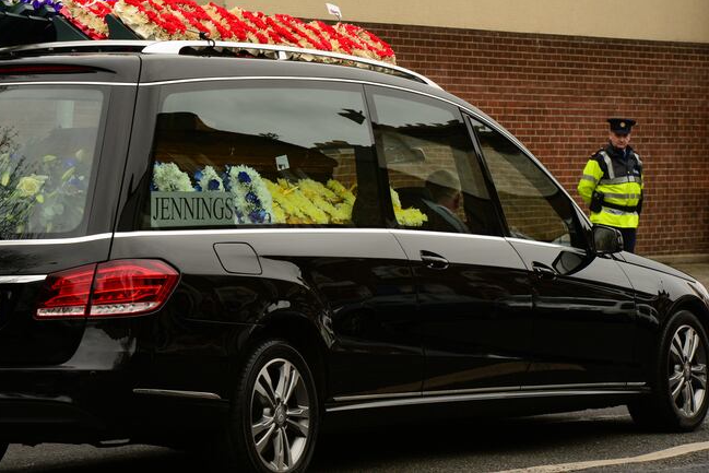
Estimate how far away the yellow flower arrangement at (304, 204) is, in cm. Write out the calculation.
Opposite edges: (271, 200), (355, 200)
True span ≈ 35.7 cm
Apparent span = 355 − 271 = 84 px
Focal length ≈ 3310 px
Depth = focal length × true span / apparent span = 3310 × 35.7 / 84 = 1406.8 cm
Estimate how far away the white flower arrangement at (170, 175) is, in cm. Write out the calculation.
Opposite edges: (152, 183), (192, 183)
True span ≈ 15.2 cm
Apparent span = 192 − 152 = 40 px
Depth = focal length × true span / apparent span = 3310 × 15.2 / 40 = 1257.8 cm
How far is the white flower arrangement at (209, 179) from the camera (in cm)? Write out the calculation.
Opposite edges: (193, 179), (223, 180)
True span ≈ 11.9 cm
Apparent span = √((223 − 193)² + (180 − 179)²) = 30 px
Depth = focal length × true span / apparent span = 3310 × 11.9 / 30 = 1313.0 cm
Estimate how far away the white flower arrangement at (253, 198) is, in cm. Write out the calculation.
Opposite edges: (240, 164), (259, 224)
True span ≈ 25.4 cm
Apparent span = √((259 − 240)² + (224 − 164)²) = 63 px
Depth = focal length × true span / apparent span = 3310 × 25.4 / 63 = 1334.5 cm
